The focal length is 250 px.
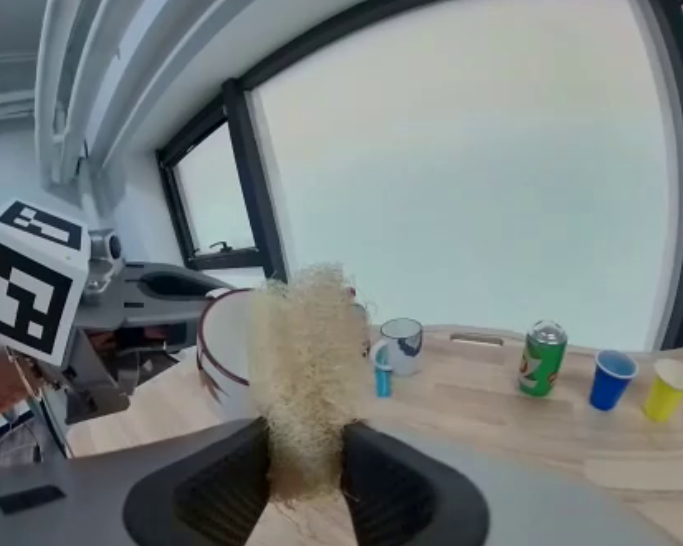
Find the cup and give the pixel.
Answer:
[222,343]

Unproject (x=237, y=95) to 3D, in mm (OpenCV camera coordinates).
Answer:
(-467, -868, 1010)

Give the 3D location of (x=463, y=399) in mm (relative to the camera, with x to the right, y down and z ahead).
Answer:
(212, 207, 377)

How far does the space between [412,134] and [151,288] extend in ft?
2.990

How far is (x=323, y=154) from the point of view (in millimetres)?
1003

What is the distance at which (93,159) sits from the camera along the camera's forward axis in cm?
141.3

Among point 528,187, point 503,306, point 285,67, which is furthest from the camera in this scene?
point 285,67

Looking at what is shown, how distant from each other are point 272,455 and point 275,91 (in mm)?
1326

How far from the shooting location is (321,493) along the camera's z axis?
0.088 meters

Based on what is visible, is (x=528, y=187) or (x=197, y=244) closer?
(x=528, y=187)

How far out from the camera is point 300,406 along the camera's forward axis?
3.76 inches

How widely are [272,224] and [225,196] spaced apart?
39.5 centimetres

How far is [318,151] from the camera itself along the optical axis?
39.69 inches

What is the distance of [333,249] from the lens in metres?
1.119

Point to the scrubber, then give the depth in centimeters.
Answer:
(306,359), 10.1 centimeters

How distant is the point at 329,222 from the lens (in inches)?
42.83

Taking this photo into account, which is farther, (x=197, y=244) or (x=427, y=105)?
(x=197, y=244)

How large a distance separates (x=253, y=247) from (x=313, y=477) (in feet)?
4.370

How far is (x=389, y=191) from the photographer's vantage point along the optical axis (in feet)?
3.020
